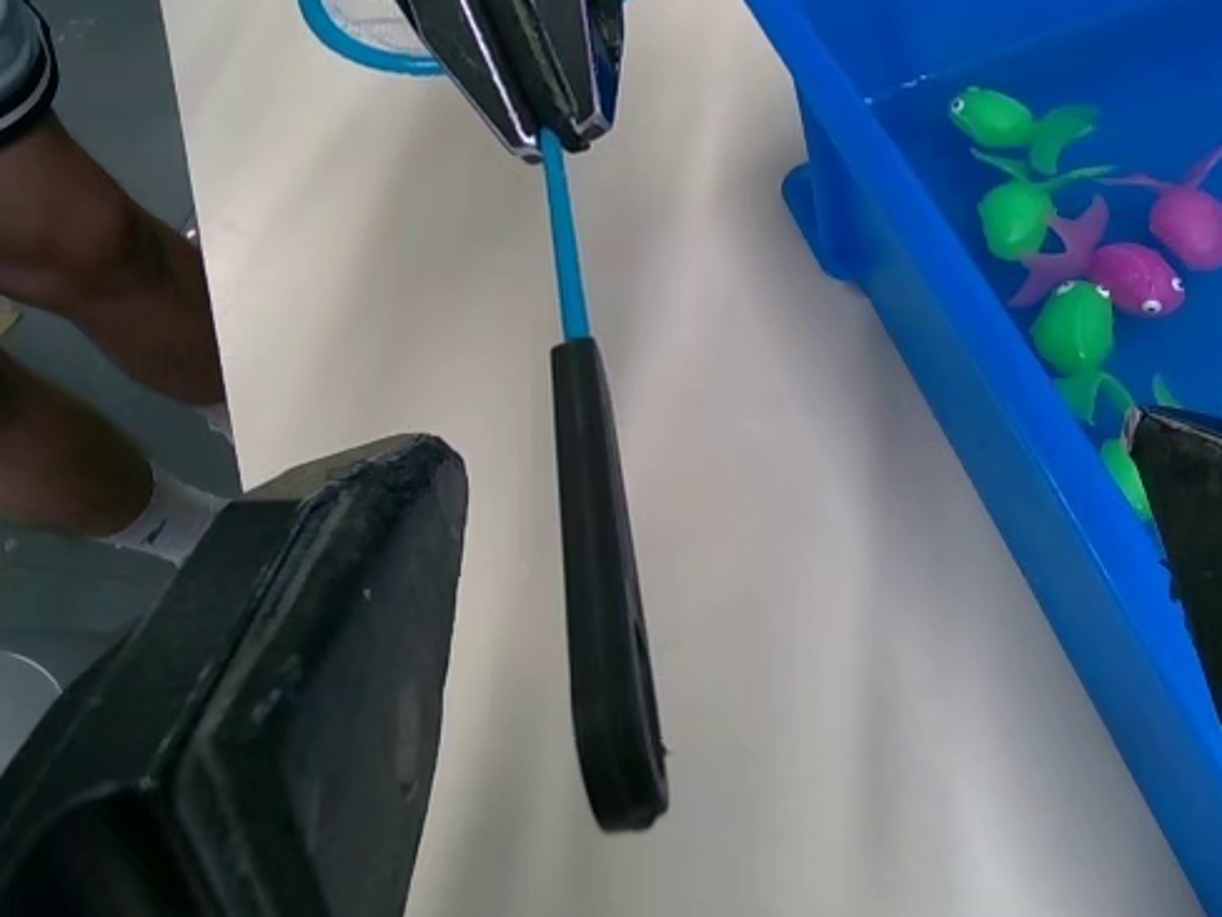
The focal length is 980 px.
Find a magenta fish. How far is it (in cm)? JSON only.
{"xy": [1140, 279], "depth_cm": 22.8}
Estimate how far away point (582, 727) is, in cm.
7.4
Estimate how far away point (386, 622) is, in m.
0.07
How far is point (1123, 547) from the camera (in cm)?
14.3
